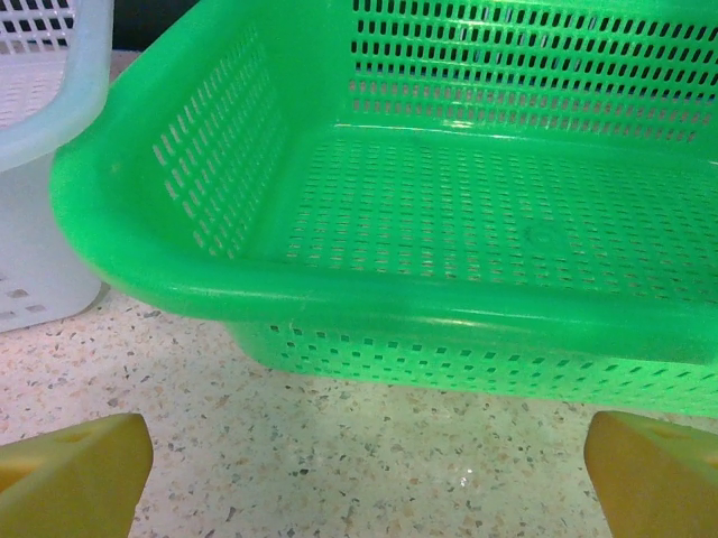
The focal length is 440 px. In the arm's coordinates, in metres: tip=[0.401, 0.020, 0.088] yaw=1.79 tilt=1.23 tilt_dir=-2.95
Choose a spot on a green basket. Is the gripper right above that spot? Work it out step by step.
Green basket: at (434, 193)
Where the gripper would land: (353, 532)
Error right in the image: about 0.047 m
Error up in the image: about 0.180 m
Image right, in the arm's axes = (cos(yaw), sin(yaw)) = (cos(1.79), sin(1.79)) = (-0.217, 0.976)
Image up, in the arm's axes = (-sin(yaw), cos(yaw)) = (-0.976, -0.217)
Move = error right * image right + error up * image up = 0.047 * (-0.217, 0.976) + 0.180 * (-0.976, -0.217) = (-0.186, 0.007) m
Goal = tip + move = (0.401, 0.020) + (-0.186, 0.007) = (0.215, 0.027) m
Distance to move = sqrt((-0.186)^2 + 0.007^2) = 0.186 m
Lined up (within 0.02 m)? 0.186 >= 0.02, so no
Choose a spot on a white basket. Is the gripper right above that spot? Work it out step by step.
White basket: at (56, 42)
Where the gripper would land: (353, 532)
Error right in the image: about -0.258 m
Error up in the image: about 0.362 m
Image right, in the arm's axes = (cos(yaw), sin(yaw)) = (cos(1.79), sin(1.79)) = (-0.217, 0.976)
Image up, in the arm's axes = (-sin(yaw), cos(yaw)) = (-0.976, -0.217)
Move = error right * image right + error up * image up = -0.258 * (-0.217, 0.976) + 0.362 * (-0.976, -0.217) = (-0.297, -0.330) m
Goal = tip + move = (0.401, 0.020) + (-0.297, -0.330) = (0.104, -0.310) m
Distance to move = sqrt((-0.297)^2 + (-0.330)^2) = 0.444 m
Lined up (within 0.02 m)? 0.444 >= 0.02, so no
